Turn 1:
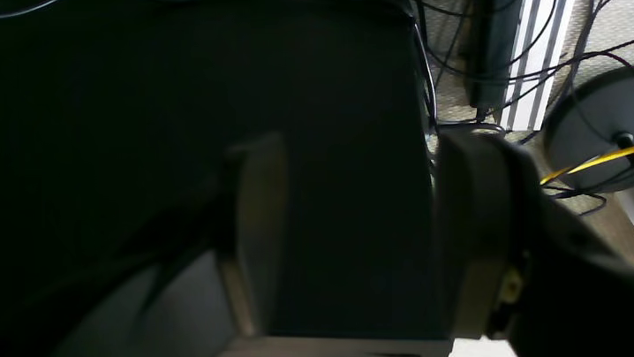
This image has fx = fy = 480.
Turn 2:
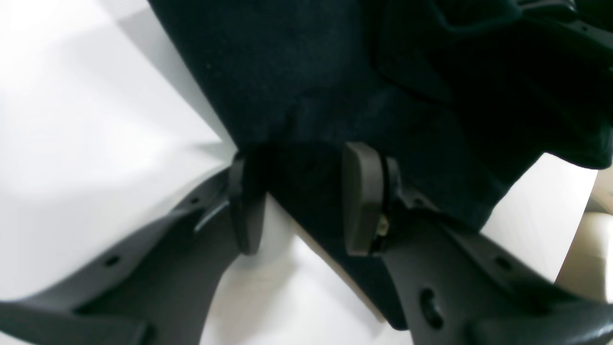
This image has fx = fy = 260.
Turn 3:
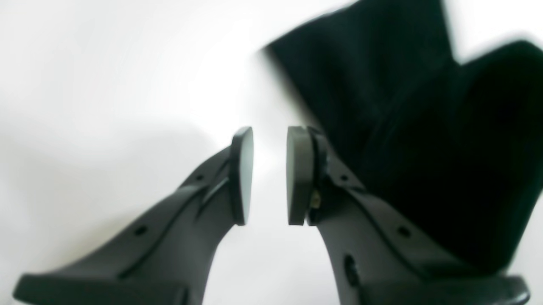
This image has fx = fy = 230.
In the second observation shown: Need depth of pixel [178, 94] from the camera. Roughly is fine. About 11 cm
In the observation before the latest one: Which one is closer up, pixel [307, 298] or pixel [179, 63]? Pixel [179, 63]
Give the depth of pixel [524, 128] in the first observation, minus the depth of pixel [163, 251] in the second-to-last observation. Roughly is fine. 61 cm
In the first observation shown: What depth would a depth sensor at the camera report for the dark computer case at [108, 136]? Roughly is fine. About 36 cm
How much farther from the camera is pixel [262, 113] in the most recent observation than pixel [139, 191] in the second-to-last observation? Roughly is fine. 10 cm
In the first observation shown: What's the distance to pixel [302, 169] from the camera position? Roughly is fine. About 33 cm
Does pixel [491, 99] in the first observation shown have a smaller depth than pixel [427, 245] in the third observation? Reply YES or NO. NO
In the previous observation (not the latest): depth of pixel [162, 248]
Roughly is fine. About 6 cm
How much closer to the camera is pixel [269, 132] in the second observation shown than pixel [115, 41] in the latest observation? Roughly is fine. 8 cm
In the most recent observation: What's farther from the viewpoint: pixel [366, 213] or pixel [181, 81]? Pixel [181, 81]
